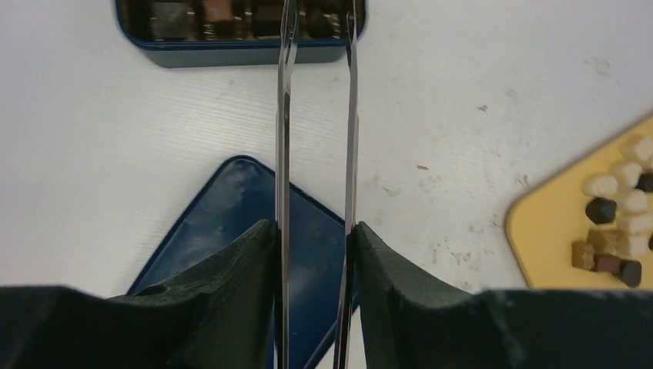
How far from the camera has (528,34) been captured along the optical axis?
0.353 metres

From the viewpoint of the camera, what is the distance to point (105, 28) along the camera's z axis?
27.5 centimetres

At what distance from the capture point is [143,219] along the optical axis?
29.4 centimetres

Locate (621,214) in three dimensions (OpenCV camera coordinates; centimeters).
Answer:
(35.2, 3.0, 39.1)

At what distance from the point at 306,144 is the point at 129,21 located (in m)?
0.166

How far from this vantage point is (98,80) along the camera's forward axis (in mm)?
278

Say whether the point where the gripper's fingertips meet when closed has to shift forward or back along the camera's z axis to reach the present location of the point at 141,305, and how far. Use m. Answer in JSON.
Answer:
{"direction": "back", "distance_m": 0.107}

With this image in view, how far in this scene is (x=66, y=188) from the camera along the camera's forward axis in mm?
280

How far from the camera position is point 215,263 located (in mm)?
94

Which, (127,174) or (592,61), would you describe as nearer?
(127,174)

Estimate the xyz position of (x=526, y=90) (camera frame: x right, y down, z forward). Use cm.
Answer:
(21.9, -10.7, 35.8)

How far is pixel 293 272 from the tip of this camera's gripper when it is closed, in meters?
0.188

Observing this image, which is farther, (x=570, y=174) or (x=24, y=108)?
(x=570, y=174)

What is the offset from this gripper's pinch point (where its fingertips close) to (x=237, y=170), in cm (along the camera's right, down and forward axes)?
(-7.4, -3.4, 15.5)

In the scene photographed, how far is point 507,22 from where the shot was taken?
347 mm

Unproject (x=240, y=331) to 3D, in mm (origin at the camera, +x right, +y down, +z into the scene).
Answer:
(-22, 38, 87)

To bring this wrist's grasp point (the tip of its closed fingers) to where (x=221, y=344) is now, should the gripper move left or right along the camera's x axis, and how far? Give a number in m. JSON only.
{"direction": "left", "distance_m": 0.018}

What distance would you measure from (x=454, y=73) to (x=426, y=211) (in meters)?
0.145

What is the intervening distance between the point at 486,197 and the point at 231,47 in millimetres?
293

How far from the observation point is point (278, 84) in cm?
30.1

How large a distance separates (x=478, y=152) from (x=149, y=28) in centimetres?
32.9

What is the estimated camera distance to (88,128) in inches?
11.01

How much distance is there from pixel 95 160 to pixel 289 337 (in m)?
0.240

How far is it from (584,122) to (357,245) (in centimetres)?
39.5

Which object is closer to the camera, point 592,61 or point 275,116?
point 275,116
